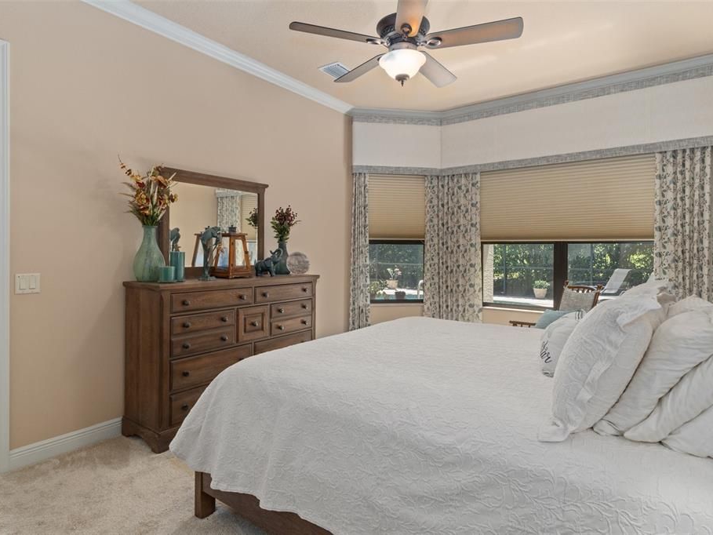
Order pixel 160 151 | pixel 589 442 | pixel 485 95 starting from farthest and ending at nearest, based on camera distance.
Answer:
pixel 485 95 → pixel 160 151 → pixel 589 442

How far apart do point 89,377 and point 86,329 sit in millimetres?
334

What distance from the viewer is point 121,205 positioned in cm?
306

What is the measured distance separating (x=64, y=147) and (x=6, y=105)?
0.34 m

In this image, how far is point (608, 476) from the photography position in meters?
1.08

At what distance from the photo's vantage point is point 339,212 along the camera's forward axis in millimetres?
4914

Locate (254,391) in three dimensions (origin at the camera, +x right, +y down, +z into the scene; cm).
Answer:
(-44, 53, 182)

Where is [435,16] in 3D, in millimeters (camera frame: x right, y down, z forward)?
(559, -1762, 2958)

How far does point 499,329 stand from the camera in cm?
291

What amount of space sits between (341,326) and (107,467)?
9.06ft

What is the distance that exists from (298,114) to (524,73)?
222 cm

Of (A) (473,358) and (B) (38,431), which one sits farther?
(B) (38,431)

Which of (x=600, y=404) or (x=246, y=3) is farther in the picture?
(x=246, y=3)

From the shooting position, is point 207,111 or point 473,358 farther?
point 207,111

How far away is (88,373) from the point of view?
290cm

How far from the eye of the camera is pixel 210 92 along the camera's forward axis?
3572mm

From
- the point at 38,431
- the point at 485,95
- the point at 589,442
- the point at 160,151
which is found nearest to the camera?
the point at 589,442

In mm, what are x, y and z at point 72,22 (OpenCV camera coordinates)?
(-1823, -1577, 2770)

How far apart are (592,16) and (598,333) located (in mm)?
2689

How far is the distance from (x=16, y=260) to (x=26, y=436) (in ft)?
3.52

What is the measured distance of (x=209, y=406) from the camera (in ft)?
6.44

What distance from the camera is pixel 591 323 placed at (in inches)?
52.9

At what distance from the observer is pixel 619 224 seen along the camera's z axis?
399cm
